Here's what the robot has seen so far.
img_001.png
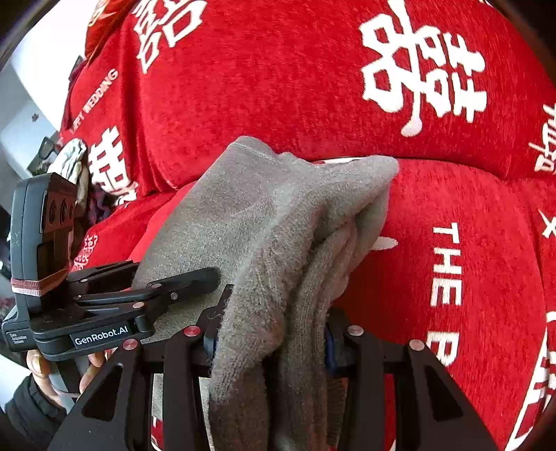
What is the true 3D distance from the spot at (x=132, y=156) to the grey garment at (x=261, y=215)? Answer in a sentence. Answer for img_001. The distance separating the spot at (x=132, y=156) and the grey garment at (x=261, y=215) is roughly 520 mm.
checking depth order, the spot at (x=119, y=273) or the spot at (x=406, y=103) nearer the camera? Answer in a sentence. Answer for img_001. Depth-wise, of the spot at (x=119, y=273) and the spot at (x=406, y=103), the nearer is the spot at (x=119, y=273).
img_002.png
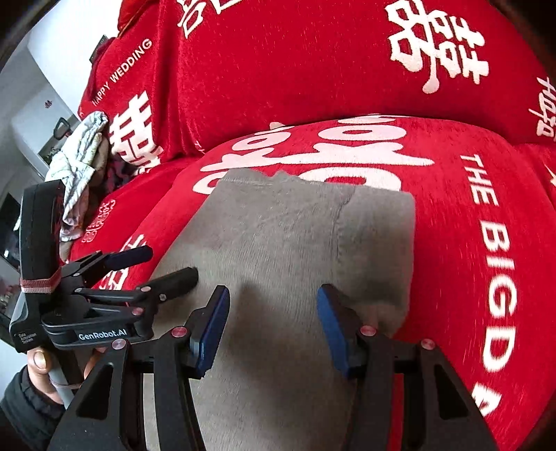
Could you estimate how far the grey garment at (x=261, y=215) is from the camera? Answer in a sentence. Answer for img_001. The grey garment at (x=261, y=215) is at a depth of 170 mm.
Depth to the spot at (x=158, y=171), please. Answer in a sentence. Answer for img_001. The photo places the spot at (x=158, y=171) at a depth of 485 mm.
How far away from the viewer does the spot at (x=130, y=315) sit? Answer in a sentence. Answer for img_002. Seen from the camera, the spot at (x=130, y=315) lies at a depth of 93 mm.
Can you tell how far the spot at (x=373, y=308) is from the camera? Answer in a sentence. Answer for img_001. In camera coordinates, the spot at (x=373, y=308) has a depth of 165 mm.
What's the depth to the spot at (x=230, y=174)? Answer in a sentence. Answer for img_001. The camera is separated from the spot at (x=230, y=174) by 215 mm.
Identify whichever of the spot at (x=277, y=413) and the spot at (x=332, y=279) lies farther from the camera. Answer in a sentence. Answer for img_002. Of the two, the spot at (x=277, y=413) and the spot at (x=332, y=279), the farther is the spot at (x=332, y=279).
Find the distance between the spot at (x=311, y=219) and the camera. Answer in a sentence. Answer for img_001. Seen from the camera, the spot at (x=311, y=219) lies at a depth of 106 mm.
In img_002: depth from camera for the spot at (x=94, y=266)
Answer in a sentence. Seen from the camera, the spot at (x=94, y=266) lies at a depth of 149 mm.
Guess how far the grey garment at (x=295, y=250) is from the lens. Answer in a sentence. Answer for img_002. Judging by eye, the grey garment at (x=295, y=250) is 141 mm from the camera.
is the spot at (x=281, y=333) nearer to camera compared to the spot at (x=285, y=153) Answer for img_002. Yes.
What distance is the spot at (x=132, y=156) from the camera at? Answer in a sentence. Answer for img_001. The camera sees the spot at (x=132, y=156) at a depth of 466 mm.
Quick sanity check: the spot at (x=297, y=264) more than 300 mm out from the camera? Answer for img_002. No.
